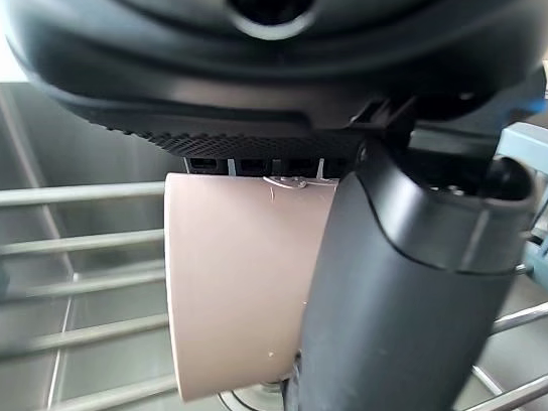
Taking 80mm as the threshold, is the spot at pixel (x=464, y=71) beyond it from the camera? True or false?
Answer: False.
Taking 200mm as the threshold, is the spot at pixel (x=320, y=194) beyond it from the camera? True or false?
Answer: False.
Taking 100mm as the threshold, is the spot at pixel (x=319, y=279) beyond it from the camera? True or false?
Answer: False.
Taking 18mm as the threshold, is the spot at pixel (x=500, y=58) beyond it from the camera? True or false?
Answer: True.
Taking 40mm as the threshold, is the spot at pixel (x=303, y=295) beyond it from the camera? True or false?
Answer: True.
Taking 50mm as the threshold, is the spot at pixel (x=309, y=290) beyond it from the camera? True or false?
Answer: True.
